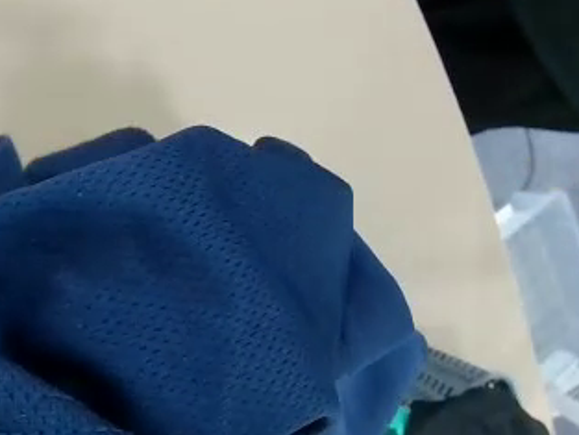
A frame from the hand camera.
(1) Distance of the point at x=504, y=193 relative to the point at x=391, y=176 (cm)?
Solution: 122.2 cm
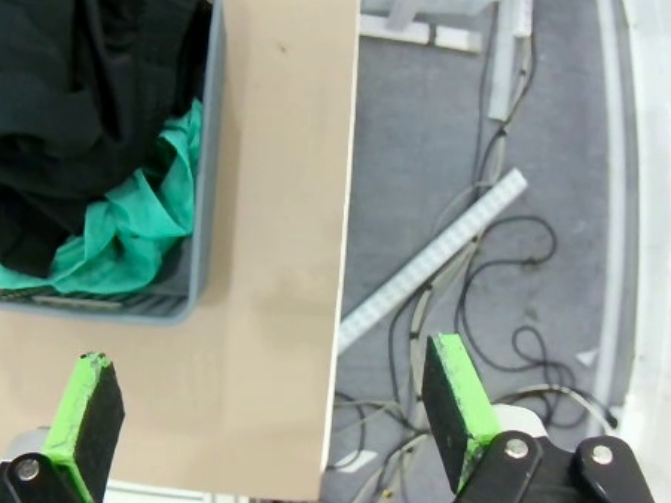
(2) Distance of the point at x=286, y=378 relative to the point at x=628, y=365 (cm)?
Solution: 133.5 cm
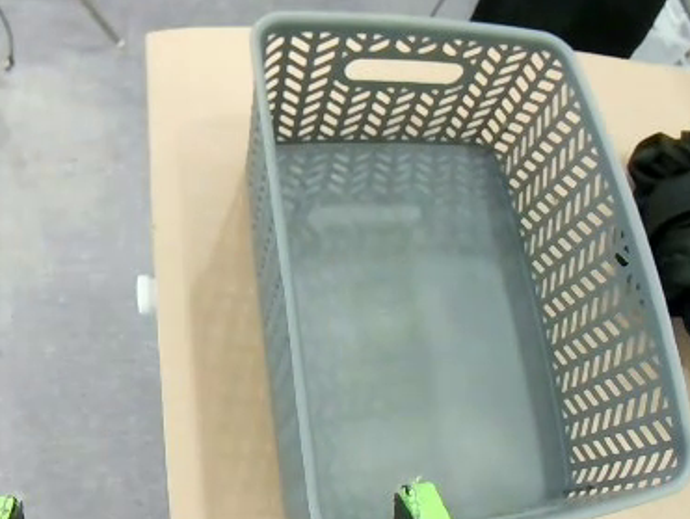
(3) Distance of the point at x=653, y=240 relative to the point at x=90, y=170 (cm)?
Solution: 122.0 cm
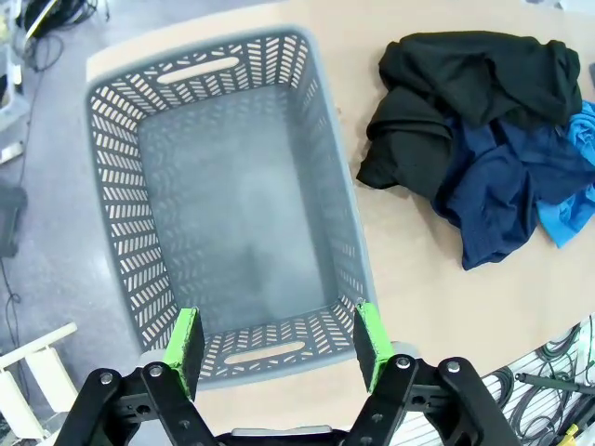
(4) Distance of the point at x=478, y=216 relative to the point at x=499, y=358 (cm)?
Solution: 26.6 cm
